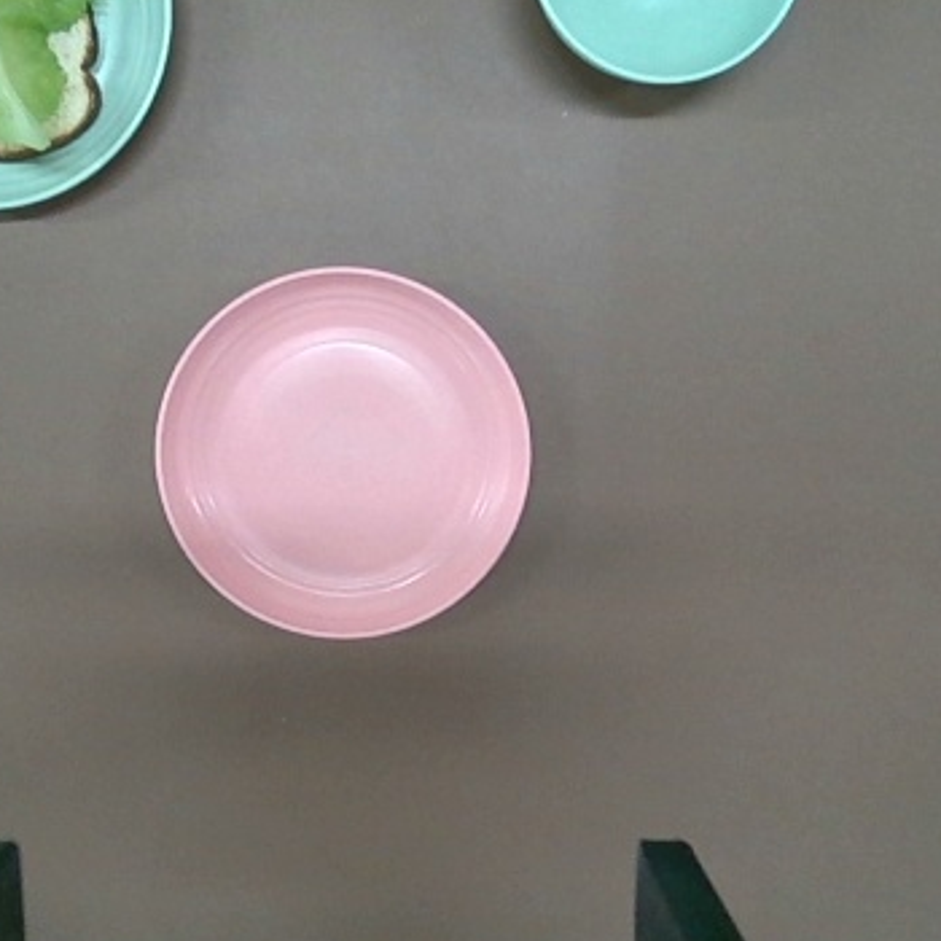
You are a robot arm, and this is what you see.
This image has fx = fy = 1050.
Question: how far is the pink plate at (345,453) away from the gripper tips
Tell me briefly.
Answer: Close to 41.9cm.

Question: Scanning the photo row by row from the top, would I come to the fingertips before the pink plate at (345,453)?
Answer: No.

